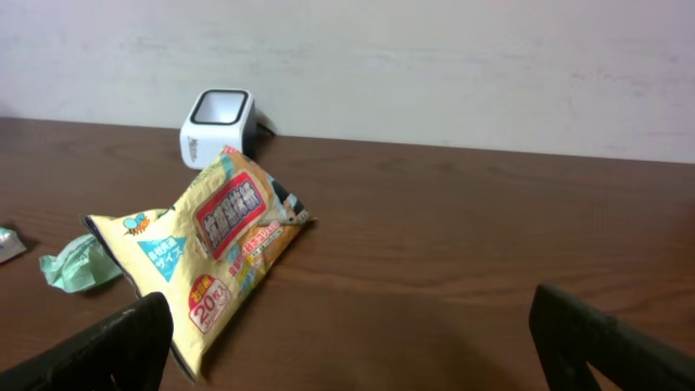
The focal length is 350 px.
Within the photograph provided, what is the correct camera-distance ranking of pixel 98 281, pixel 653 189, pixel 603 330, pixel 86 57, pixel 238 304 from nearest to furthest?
pixel 603 330, pixel 238 304, pixel 98 281, pixel 653 189, pixel 86 57

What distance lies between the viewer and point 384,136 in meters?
0.618

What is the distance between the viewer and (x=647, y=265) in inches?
14.06

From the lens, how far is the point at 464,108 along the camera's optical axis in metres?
0.578

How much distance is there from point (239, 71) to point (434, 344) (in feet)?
1.671

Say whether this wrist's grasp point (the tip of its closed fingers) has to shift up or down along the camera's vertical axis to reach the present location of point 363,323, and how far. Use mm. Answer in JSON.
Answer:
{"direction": "down", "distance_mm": 72}

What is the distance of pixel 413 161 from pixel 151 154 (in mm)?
412

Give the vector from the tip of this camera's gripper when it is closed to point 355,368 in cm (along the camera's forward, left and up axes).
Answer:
(16.2, -0.9, -9.3)

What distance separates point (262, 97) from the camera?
603 millimetres

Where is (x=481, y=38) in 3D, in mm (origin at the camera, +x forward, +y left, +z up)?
(524, -205, 232)

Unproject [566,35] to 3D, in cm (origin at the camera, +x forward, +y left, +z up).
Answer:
(51.1, -32.5, 23.2)

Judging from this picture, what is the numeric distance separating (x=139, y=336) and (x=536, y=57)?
0.611m

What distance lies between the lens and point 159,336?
86mm

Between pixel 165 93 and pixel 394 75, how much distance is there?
400 mm

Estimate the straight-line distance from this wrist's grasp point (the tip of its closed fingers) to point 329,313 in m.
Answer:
0.216

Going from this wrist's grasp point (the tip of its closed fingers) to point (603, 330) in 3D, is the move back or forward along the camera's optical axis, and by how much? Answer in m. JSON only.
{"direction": "back", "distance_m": 0.025}

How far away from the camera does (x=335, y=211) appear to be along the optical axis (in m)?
0.431

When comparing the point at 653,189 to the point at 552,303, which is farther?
the point at 653,189

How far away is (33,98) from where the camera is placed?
0.648m

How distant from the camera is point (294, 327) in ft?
0.938

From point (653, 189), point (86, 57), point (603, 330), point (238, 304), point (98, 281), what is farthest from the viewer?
point (86, 57)

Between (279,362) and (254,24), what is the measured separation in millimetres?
489

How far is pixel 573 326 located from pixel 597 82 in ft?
1.993

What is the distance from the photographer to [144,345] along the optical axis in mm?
80

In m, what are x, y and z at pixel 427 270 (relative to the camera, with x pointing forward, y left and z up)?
(0.345, -0.081, -0.075)

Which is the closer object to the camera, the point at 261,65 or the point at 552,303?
the point at 552,303

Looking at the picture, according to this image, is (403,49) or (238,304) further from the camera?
(403,49)
